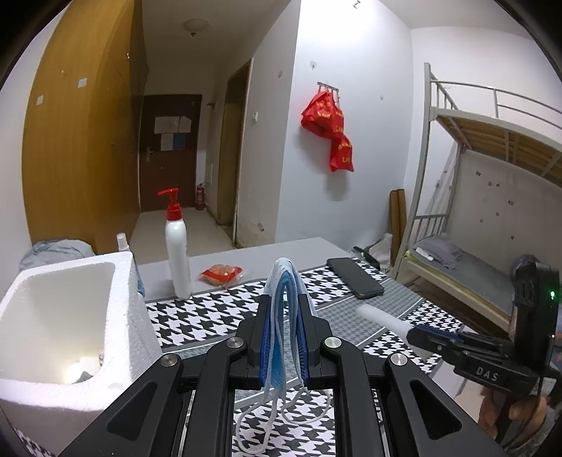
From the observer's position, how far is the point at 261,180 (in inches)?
64.90

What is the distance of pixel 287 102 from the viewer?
121.7cm

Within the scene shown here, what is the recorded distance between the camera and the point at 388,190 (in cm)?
203.9

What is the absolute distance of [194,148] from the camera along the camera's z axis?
10.612ft

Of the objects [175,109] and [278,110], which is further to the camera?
[175,109]

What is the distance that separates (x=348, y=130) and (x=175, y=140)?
2901 millimetres

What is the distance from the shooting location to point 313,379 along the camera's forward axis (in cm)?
6.1

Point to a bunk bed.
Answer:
(486, 137)

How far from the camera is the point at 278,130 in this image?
1357 millimetres

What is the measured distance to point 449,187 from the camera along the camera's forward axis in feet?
5.50

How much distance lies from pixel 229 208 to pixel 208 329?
8.630 feet

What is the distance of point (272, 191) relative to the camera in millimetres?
1523

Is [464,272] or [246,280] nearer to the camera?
[246,280]

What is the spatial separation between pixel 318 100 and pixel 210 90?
282.6cm

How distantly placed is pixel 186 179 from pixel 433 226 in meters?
3.66

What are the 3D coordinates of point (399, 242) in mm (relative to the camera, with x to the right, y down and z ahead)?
(1306, -32, 2165)

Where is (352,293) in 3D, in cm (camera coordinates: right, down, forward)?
(15.3, 10.5, 44.8)

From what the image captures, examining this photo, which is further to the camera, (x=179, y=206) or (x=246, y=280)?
(x=246, y=280)
